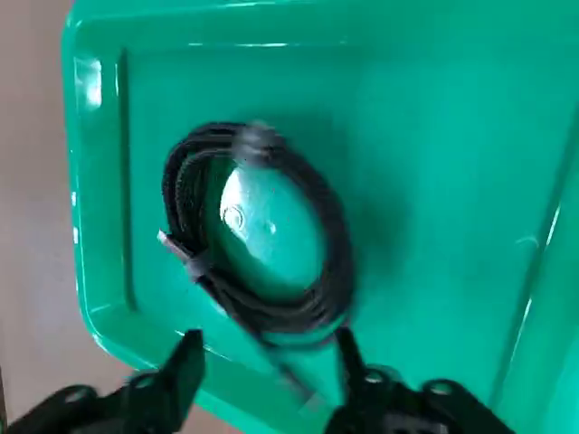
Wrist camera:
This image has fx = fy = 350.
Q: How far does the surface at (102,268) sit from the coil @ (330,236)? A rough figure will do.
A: Approximately 211 mm
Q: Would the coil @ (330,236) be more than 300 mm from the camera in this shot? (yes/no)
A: No
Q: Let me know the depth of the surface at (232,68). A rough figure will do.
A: Approximately 211 mm
